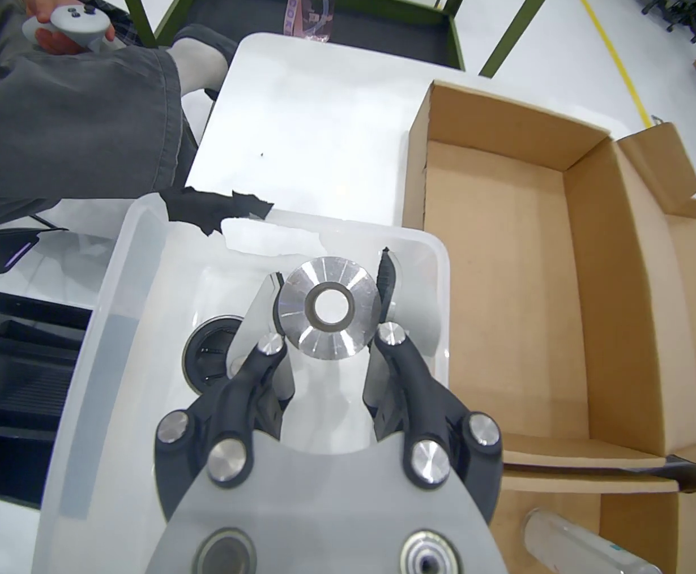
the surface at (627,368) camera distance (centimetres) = 22.9
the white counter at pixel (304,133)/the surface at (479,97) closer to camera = surface at (479,97)
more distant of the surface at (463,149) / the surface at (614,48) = surface at (614,48)
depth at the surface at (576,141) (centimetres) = 28.4
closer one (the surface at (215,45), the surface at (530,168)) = surface at (530,168)
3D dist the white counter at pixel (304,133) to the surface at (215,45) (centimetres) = 30.3
